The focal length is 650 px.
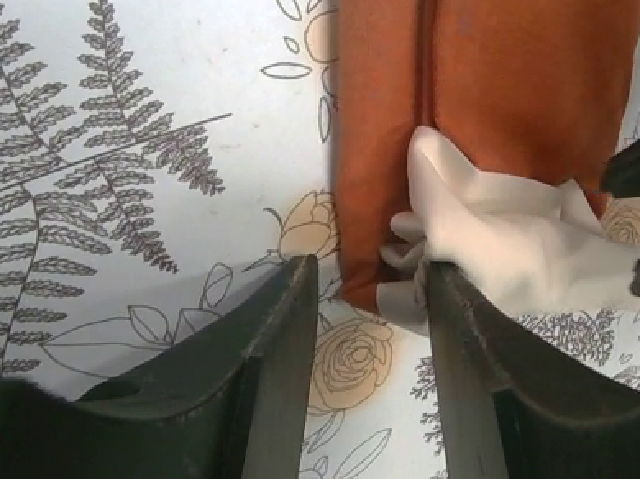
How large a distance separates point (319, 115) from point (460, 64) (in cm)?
3.4

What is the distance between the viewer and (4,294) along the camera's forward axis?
0.411 ft

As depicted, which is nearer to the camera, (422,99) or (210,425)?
(210,425)

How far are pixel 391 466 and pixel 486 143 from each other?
97mm

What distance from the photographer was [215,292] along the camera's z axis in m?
0.145

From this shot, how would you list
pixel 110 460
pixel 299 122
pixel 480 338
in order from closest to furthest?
pixel 110 460, pixel 480 338, pixel 299 122

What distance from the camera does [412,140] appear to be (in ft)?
0.478

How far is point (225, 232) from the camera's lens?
0.142 m

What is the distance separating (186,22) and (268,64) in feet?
0.062

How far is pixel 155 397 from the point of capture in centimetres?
7.3

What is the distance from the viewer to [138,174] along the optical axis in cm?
12.9

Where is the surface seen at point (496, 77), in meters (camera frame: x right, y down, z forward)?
(0.042, -0.038, 0.147)

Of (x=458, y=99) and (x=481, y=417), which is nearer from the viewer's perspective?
(x=481, y=417)

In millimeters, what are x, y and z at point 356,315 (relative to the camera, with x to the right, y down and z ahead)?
(10, 19, 165)

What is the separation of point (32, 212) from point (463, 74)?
0.094 meters

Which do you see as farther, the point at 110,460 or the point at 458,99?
the point at 458,99

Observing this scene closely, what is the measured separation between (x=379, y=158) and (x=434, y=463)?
101 mm

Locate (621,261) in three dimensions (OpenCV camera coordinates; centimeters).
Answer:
(7.7, 0.6, 16.0)

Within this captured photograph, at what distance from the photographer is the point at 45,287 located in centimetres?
12.8

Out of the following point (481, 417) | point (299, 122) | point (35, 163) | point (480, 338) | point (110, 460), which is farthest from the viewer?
point (299, 122)

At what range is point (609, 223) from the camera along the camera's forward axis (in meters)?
0.201

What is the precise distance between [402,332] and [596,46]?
0.090m

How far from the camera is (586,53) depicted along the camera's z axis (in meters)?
0.156
